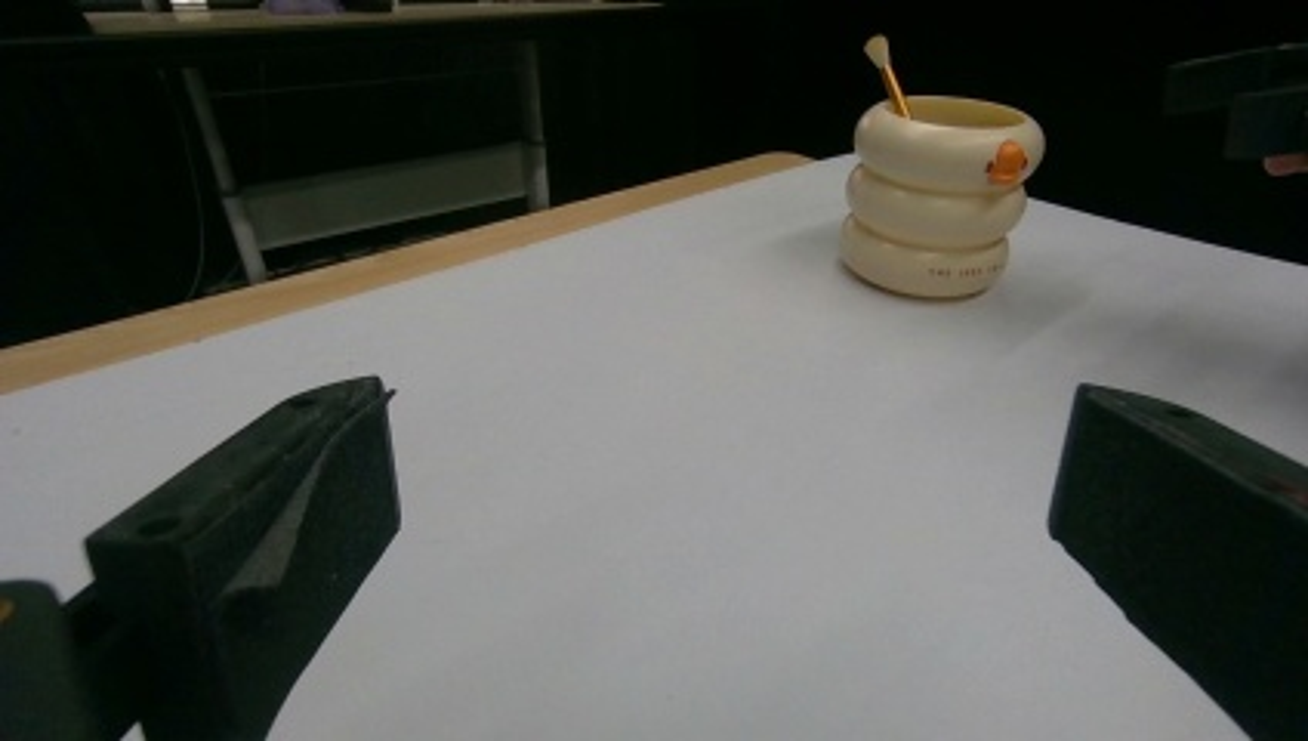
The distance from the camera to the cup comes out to 36.7cm.
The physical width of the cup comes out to 9.9cm.
